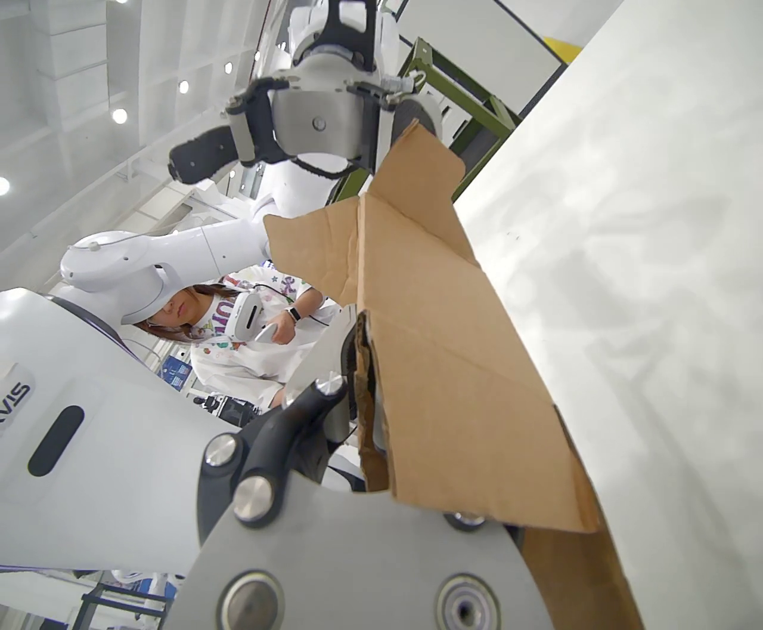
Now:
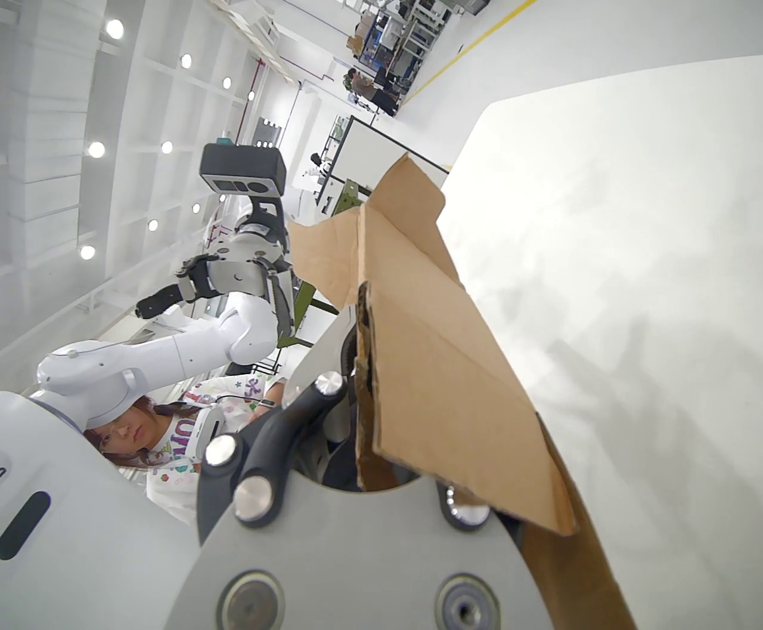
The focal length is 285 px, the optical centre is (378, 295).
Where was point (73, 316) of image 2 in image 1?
[113, 184]
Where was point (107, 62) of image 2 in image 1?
out of view
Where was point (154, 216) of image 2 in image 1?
[185, 76]
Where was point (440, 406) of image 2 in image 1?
moved
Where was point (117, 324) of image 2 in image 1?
[155, 196]
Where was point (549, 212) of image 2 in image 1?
out of view
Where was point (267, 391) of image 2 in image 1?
[300, 294]
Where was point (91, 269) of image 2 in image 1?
[126, 135]
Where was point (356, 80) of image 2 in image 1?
out of view
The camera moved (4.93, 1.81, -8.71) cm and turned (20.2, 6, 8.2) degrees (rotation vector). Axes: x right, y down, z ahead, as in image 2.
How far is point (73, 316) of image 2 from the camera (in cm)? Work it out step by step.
In image 1: (113, 184)
Lens distortion: too large to triangulate
Depth by eye ≈ 397.0 cm
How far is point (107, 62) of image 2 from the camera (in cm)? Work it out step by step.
In image 1: out of view, so can't triangulate
Depth by eye ≈ 318.8 cm
